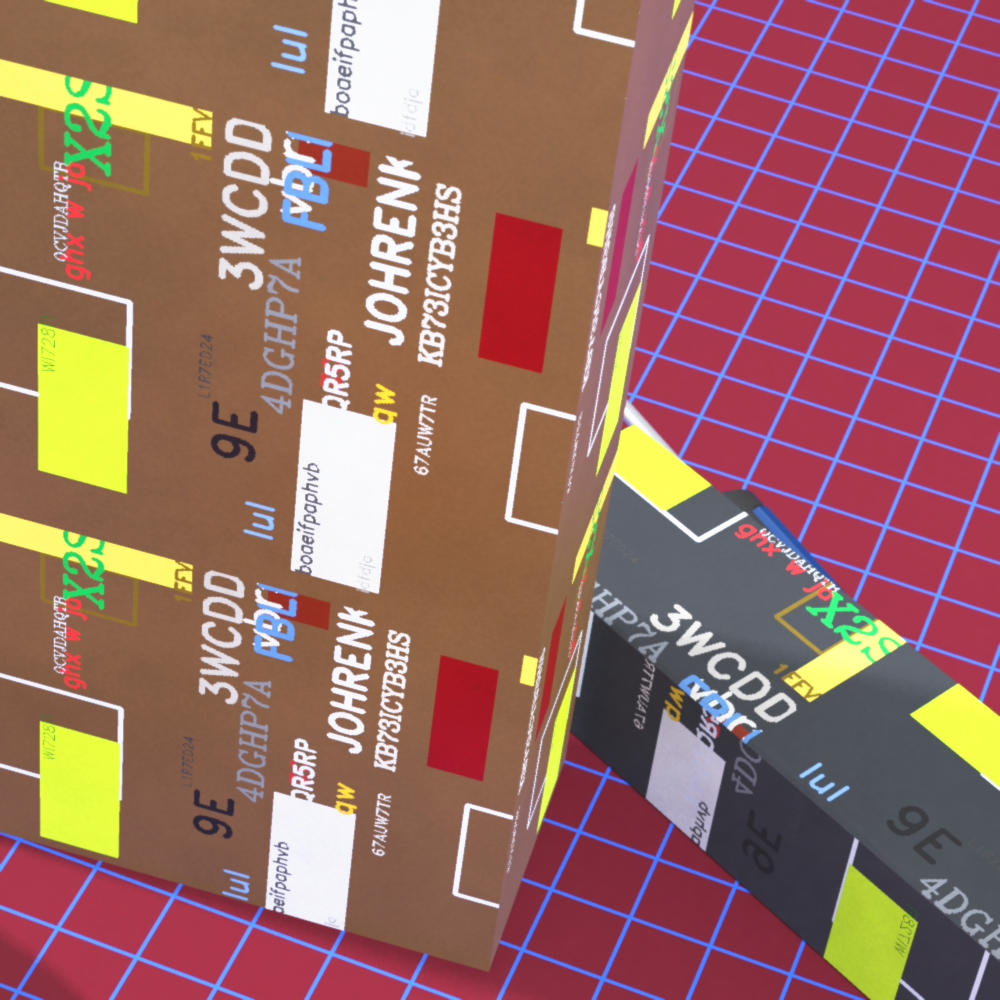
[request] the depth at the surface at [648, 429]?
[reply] 66.0 centimetres
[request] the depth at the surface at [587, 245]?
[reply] 44.3 centimetres
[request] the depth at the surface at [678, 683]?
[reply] 57.0 centimetres
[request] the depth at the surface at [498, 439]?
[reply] 47.3 centimetres
